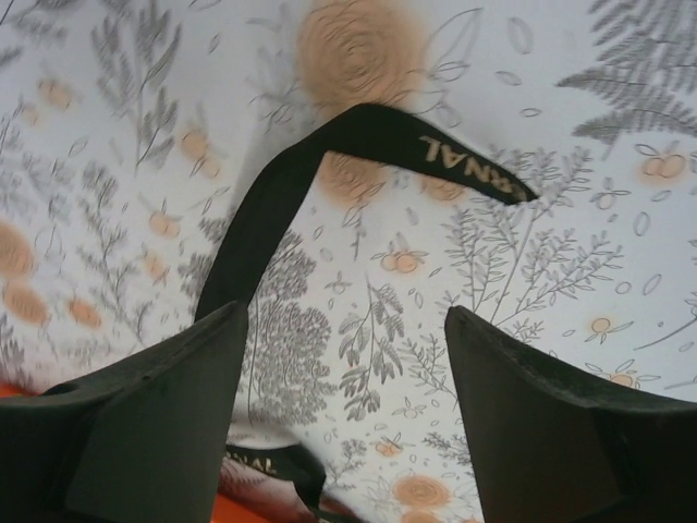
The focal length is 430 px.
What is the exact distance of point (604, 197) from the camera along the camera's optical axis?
17.0 centimetres

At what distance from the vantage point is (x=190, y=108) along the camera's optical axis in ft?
0.575

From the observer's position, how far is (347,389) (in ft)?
0.830

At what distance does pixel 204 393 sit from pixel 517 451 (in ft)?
0.243

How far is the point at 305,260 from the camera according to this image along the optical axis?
20.8 centimetres

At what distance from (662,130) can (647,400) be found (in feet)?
0.412

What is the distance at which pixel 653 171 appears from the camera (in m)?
0.161

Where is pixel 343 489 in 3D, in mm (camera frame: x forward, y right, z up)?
(313, -5, -169)

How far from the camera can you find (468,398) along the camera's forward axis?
123 millimetres

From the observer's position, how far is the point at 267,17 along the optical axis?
6.02 inches

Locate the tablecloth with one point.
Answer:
(523, 274)

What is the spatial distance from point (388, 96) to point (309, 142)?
0.119 ft

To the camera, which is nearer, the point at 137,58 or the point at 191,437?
the point at 191,437

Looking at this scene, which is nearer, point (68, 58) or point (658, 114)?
point (658, 114)

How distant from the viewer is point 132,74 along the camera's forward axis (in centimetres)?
17.1

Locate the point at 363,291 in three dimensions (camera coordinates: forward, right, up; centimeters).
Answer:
(21.2, 0.6, -1.6)

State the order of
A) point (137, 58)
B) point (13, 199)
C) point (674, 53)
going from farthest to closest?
point (13, 199)
point (137, 58)
point (674, 53)

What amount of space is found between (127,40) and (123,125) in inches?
1.39
